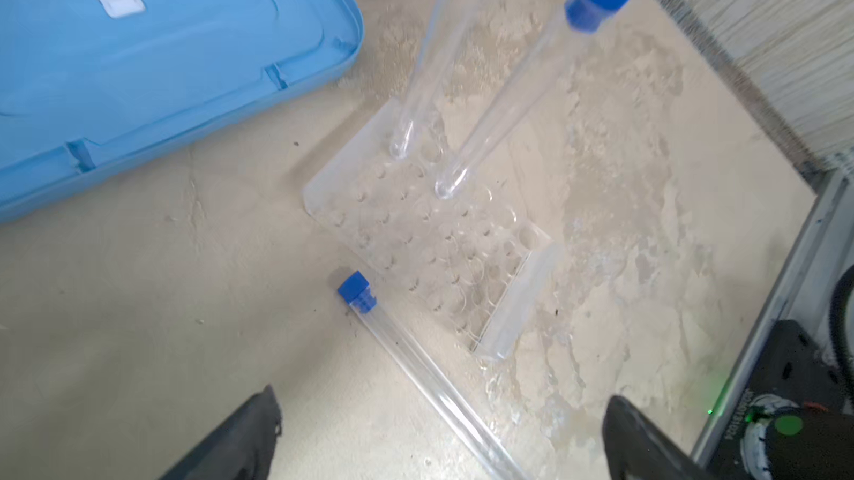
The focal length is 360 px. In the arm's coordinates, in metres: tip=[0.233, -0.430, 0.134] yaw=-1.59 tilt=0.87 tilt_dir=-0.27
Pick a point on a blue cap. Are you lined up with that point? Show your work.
Blue cap: pixel (357, 291)
Where the gripper would land, going straight down: (377, 389)
Gap right in the picture ≈ -0.016 m
Gap up in the picture ≈ 0.049 m
Picture right, in the arm's axes = (cos(yaw), sin(yaw)) = (cos(-1.59), sin(-1.59)) = (-0.019, -1.000)
Picture up, in the arm's axes = (-sin(yaw), cos(yaw)) = (1.000, -0.019)
Move = gap right × picture right + gap up × picture up = -0.016 × (-0.019, -1.000) + 0.049 × (1.000, -0.019) = (0.049, 0.015) m
Goal = tip + move = (0.233, -0.430) + (0.049, 0.015) = (0.282, -0.415) m
Distance to move = √(0.049² + 0.015²) = 0.051 m
Lined up (within 0.02 m)? 0.051 ≥ 0.02, so no
